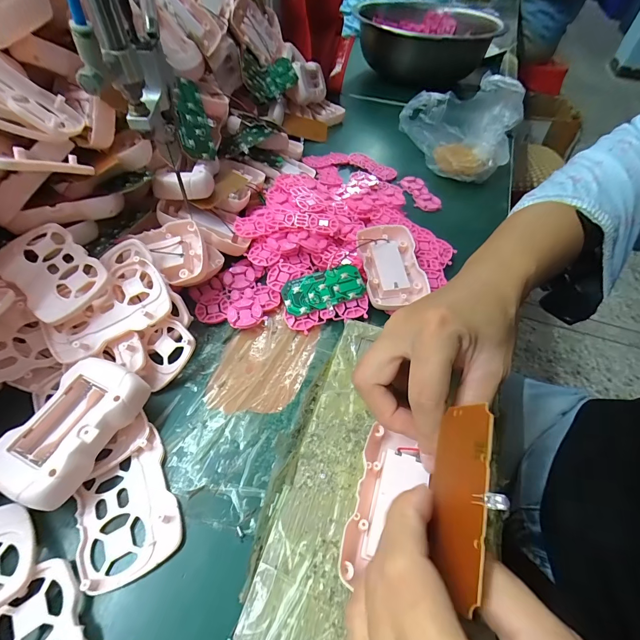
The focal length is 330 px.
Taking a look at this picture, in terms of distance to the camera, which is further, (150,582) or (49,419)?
(49,419)

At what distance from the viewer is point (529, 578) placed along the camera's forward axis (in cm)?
25.4

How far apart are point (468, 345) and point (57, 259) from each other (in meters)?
0.295

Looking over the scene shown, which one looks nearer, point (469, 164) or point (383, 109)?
point (469, 164)

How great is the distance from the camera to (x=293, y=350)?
28.0 cm

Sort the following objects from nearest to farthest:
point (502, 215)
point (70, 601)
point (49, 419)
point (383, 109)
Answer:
point (70, 601) < point (49, 419) < point (502, 215) < point (383, 109)

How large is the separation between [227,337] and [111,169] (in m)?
0.164

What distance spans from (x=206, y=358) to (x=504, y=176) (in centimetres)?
47.1

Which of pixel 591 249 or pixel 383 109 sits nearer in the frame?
pixel 591 249

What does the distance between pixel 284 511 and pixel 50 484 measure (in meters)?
0.131

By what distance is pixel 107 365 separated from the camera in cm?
22.2

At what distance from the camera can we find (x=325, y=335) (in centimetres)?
28.9

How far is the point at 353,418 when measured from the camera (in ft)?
0.716

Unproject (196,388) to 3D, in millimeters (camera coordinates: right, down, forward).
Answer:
(-96, 53, 254)

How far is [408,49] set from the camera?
1.796 feet

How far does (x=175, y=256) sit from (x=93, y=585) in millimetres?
217

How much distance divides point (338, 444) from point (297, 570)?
0.067 m

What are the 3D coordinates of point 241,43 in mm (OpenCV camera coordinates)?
(-101, -355, 420)

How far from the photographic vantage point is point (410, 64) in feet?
1.971

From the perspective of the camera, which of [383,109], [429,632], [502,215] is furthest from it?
[383,109]

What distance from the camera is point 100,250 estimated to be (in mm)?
273

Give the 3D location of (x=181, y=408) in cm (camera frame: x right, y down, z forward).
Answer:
(-10.3, 6.6, 24.4)

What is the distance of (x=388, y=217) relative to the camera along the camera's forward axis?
376 mm
